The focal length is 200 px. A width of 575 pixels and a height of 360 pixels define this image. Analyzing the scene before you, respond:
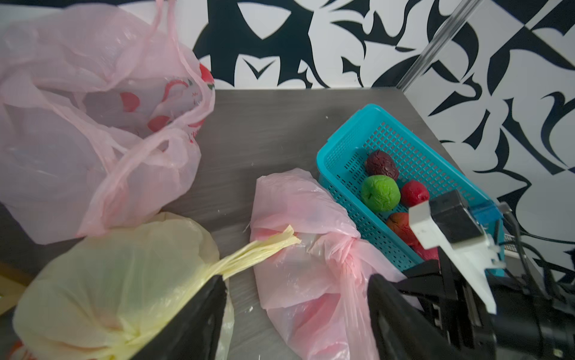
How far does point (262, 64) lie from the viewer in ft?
1.651

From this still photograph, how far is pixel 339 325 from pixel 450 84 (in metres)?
0.793

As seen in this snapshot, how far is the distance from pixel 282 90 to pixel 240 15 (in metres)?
0.205

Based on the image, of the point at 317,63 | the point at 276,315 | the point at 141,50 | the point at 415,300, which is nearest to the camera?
the point at 415,300

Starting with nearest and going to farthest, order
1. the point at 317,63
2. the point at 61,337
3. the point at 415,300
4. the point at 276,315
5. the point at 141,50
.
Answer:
1. the point at 61,337
2. the point at 415,300
3. the point at 276,315
4. the point at 141,50
5. the point at 317,63

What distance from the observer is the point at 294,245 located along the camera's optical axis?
0.844 ft

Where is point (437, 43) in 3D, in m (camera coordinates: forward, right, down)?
(0.670, 0.492, -0.409)

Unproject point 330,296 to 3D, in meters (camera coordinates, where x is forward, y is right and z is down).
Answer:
(0.243, 0.048, 0.138)

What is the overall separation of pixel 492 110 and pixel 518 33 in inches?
7.14

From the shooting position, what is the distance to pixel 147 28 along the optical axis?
1.174ft

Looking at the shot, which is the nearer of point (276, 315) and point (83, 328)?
point (83, 328)

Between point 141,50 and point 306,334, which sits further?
point 141,50

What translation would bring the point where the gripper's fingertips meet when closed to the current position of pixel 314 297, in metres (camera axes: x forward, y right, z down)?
(0.145, 0.028, 0.086)

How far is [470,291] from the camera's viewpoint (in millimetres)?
179

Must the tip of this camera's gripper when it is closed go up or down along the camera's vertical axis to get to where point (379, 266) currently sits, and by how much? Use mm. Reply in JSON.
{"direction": "down", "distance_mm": 47}

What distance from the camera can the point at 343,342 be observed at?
239 millimetres

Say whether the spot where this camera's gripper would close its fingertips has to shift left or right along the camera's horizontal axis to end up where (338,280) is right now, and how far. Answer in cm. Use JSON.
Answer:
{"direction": "right", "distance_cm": 5.4}

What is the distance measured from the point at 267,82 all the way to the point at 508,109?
0.683 meters

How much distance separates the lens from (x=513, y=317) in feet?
0.545

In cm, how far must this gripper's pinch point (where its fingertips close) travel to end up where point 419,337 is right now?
5.2

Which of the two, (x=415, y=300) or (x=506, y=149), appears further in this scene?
(x=506, y=149)

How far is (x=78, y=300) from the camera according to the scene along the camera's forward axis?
177mm

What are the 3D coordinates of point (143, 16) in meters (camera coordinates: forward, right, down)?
(0.345, -0.253, -0.254)

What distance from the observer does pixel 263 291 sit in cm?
28.2

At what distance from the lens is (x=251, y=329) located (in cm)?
28.5

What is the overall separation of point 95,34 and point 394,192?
0.594 m

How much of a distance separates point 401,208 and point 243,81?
1.587ft
